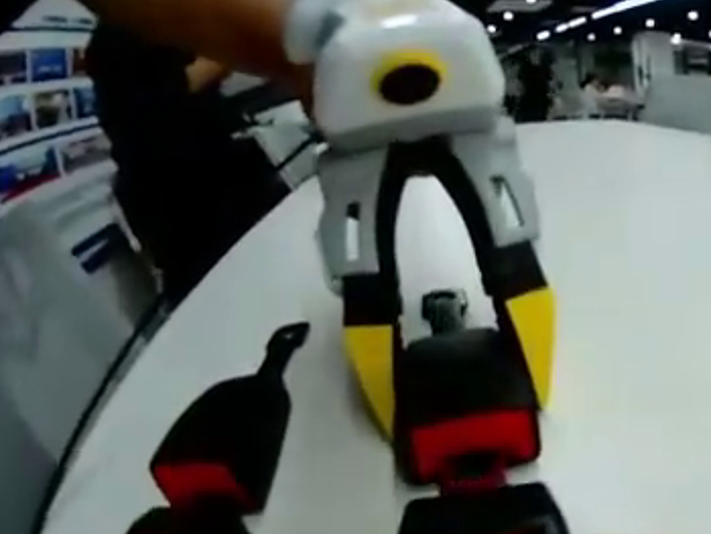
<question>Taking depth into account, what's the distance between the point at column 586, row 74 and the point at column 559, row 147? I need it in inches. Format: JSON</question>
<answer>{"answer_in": 218.7}</answer>
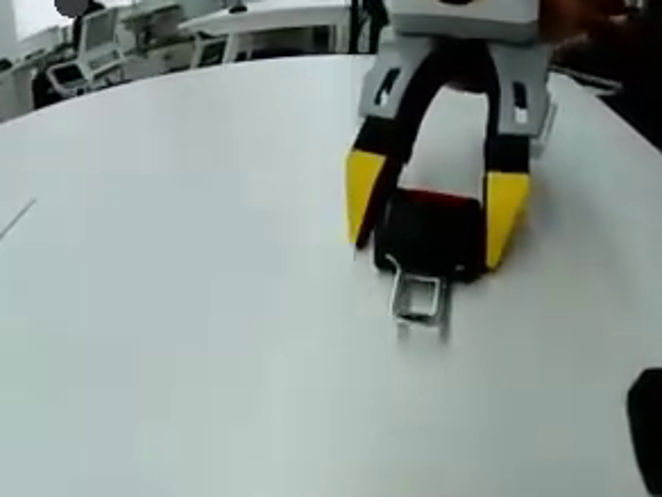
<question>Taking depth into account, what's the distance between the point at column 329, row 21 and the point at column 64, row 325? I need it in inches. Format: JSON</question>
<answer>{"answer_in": 70.6}</answer>
